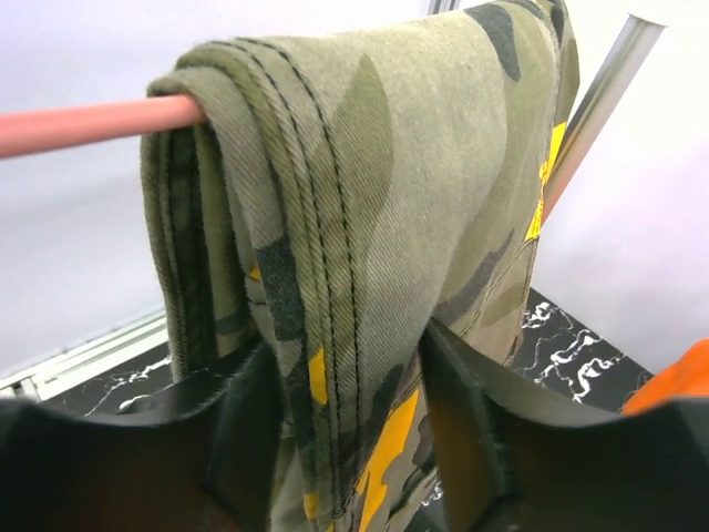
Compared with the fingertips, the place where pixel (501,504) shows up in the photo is lower.
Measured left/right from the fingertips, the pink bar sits 0.04 m left.
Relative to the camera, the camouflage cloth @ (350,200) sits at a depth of 0.09 m.
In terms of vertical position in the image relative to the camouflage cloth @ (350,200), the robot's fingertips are further down.
